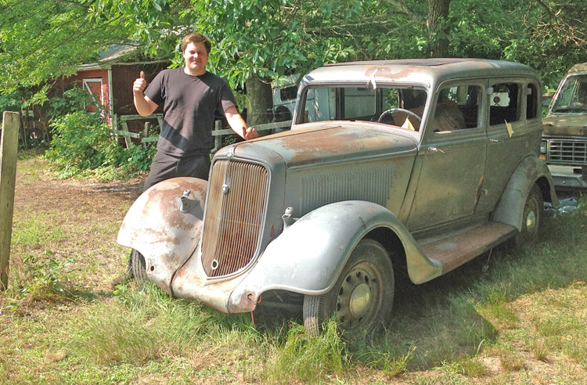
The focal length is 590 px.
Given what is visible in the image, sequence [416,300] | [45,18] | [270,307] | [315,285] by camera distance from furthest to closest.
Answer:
[45,18] → [416,300] → [270,307] → [315,285]

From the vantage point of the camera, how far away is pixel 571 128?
7184 millimetres

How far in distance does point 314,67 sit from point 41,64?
19.3 ft

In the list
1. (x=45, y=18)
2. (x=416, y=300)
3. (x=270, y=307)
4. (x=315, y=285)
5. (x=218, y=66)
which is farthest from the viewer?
(x=45, y=18)

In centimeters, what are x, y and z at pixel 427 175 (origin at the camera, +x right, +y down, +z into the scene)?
(105, -13, 459)

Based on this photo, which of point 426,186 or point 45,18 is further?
point 45,18

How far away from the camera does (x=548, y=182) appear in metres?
5.78

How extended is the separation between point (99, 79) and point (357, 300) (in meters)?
14.4

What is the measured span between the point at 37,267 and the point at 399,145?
2.89m

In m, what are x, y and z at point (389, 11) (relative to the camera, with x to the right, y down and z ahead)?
(1.61, -3.04, 9.88)

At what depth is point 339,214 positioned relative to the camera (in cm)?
353

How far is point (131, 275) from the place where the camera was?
468 cm

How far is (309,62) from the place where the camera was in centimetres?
714

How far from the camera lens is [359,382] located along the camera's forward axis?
3.23 metres

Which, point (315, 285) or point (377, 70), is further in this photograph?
point (377, 70)

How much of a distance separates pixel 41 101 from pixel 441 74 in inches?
521

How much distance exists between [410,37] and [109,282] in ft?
21.5

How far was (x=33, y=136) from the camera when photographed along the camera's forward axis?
17656 mm

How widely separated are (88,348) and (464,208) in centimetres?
321

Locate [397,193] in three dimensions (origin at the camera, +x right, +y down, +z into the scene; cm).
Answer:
(78, 1, 443)

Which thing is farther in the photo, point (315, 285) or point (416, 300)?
point (416, 300)

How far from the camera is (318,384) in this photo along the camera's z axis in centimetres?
315

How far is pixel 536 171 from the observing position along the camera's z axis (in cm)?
557
